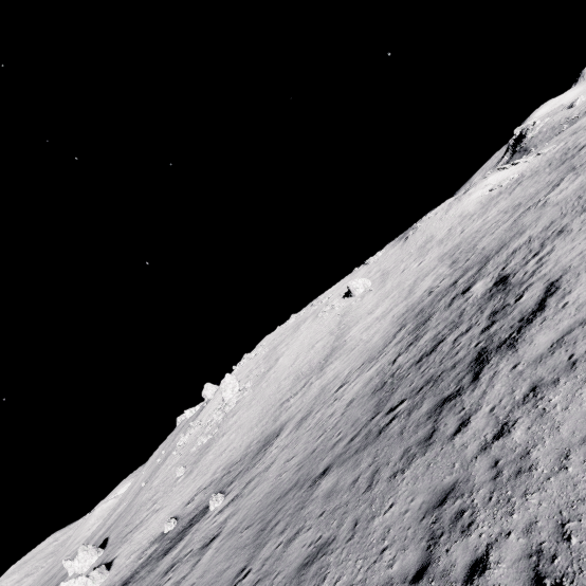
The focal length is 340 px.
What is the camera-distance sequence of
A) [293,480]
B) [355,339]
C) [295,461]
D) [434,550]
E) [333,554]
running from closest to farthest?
[434,550] < [333,554] < [293,480] < [295,461] < [355,339]

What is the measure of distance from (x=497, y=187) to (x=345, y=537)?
48.2 metres

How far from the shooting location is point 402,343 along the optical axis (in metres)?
21.3

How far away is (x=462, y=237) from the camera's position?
36005 millimetres

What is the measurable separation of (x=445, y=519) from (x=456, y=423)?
125 inches

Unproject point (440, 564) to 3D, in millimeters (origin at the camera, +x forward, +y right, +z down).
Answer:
(6228, 2660, 4903)

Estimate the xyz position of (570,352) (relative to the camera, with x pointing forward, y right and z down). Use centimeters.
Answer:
(859, 687, 149)

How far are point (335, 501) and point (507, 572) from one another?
6.48 m

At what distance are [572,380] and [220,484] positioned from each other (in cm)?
2485

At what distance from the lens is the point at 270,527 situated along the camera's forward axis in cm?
1306

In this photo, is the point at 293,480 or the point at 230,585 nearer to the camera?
the point at 230,585

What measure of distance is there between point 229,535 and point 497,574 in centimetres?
1386

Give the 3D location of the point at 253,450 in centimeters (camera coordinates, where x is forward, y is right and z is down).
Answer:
(2718, -319, 1263)

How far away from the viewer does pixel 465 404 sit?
10.1 metres

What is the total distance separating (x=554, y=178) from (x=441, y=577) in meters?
33.6

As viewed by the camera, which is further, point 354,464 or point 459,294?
point 459,294

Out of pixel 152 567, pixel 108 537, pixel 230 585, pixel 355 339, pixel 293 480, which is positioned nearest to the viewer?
pixel 230 585

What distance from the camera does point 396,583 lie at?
659cm

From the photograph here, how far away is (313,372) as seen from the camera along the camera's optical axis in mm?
33701

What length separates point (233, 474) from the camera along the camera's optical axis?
2553cm

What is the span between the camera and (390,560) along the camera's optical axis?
23.6ft

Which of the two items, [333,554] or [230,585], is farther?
[230,585]

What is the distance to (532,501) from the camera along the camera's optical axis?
5.94 meters
